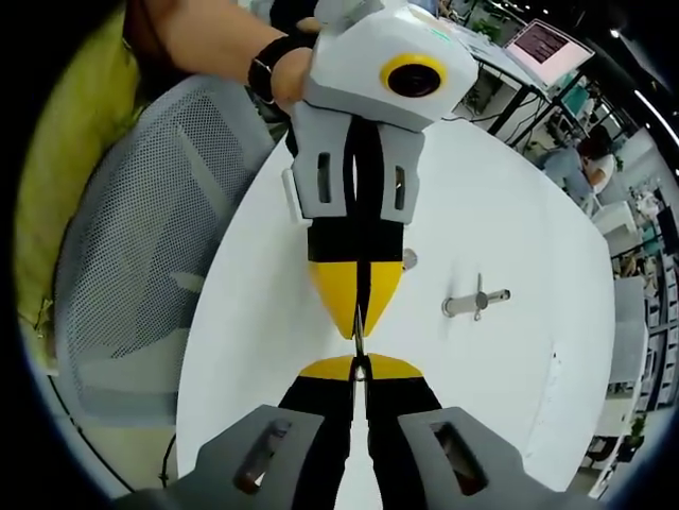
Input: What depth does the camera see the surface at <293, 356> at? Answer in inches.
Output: 8.5 in
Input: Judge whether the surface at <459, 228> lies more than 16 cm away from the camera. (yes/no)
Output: yes
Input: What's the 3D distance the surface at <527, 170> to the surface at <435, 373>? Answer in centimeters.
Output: 53.3 cm
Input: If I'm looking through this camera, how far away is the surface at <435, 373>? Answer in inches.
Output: 9.3 in
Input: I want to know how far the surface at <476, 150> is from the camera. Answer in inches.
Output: 15.0 in
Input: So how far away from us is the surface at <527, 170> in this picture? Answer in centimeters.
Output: 41.5 cm
